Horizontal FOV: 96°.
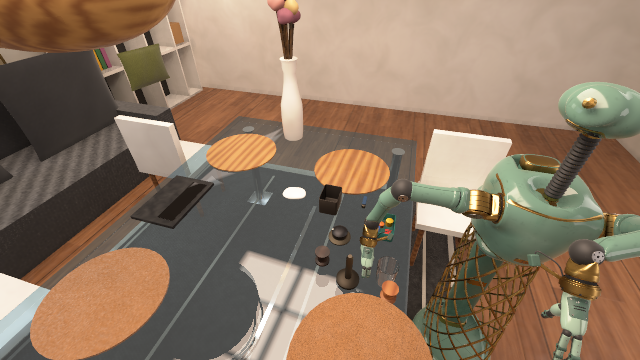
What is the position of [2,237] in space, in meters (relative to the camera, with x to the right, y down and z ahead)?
(-2.040, 0.370, 1.845)

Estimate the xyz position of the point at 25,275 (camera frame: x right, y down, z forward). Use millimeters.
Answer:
(-2057, 667, 2005)

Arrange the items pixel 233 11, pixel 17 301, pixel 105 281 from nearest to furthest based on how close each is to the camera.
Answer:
pixel 105 281, pixel 17 301, pixel 233 11

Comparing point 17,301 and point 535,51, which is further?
point 535,51

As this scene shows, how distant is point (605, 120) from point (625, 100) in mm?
48

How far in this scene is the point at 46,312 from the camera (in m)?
1.015

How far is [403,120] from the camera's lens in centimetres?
386.6

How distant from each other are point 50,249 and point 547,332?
11.151 ft

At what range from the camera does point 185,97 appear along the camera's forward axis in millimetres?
4412

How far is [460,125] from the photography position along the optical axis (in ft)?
12.311

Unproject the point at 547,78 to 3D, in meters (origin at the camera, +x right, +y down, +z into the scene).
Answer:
(2.686, -1.198, 3.389)

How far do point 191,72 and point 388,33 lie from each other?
305.7cm

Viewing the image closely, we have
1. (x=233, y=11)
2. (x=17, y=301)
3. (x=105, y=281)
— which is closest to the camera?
(x=105, y=281)

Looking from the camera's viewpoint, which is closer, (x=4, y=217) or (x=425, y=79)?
(x=4, y=217)

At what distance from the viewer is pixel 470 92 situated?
146.36 inches

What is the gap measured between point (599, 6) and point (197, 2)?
186.48 inches

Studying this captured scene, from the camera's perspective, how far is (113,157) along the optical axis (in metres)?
2.487

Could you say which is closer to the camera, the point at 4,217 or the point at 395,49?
the point at 4,217

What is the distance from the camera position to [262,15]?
3881 millimetres

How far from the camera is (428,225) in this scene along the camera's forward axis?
5.687ft

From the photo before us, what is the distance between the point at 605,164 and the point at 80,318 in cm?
443.3

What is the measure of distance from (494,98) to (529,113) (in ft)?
1.580

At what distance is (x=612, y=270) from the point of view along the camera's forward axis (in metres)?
2.034
